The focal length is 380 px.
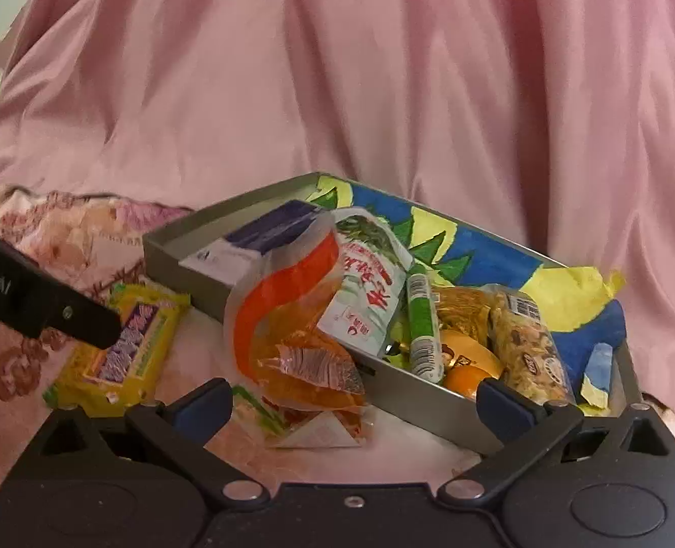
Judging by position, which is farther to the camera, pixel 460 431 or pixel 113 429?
pixel 460 431

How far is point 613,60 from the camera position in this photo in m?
0.26

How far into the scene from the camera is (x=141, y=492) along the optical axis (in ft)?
0.16

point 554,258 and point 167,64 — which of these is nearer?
point 554,258

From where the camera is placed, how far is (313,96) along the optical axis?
1.464 feet

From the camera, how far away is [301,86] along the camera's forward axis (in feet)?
1.50

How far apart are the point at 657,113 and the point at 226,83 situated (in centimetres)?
54.3

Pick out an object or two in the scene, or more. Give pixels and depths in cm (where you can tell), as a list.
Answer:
- green stick [424, 331]: 21.1 cm
- orange clear bag [300, 346]
- oat bar [527, 346]: 20.5 cm

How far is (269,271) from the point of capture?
0.13 metres

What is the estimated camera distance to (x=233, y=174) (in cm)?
44.7

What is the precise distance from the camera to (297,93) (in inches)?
18.39

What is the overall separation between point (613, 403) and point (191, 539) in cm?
25.7

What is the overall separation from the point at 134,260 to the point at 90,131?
30.9cm

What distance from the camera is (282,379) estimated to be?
13.2 centimetres

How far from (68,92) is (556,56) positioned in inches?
23.25

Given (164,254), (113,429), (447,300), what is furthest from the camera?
(447,300)

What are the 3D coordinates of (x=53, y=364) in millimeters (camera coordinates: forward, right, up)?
(165, -162, -48)

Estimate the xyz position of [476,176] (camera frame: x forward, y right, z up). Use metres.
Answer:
(0.399, 0.157, 0.112)
